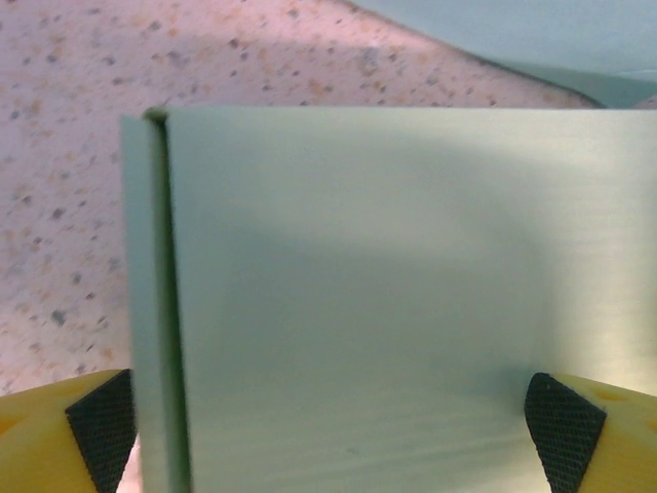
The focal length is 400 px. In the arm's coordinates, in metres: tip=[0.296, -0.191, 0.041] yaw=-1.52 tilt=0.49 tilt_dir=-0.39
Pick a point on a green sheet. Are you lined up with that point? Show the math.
Green sheet: pixel (589, 46)
Spot straight below the gripper: (333, 392)
Error right in the image ≈ 0.089 m
Error up in the image ≈ 0.098 m
Image right, in the arm's axes = (cos(yaw), sin(yaw)) = (cos(-1.52), sin(-1.52)) = (0.051, -0.999)
Image up, in the arm's axes = (-sin(yaw), cos(yaw)) = (0.999, 0.051)
Move = error right × image right + error up × image up = 0.089 × (0.051, -0.999) + 0.098 × (0.999, 0.051) = (0.102, -0.084) m
Goal = tip + move = (0.296, -0.191) + (0.102, -0.084) = (0.398, -0.275) m
Distance to move = √(0.102² + (-0.084)²) = 0.132 m
Lined up (within 0.02 m)? 0.132 ≥ 0.02, so no
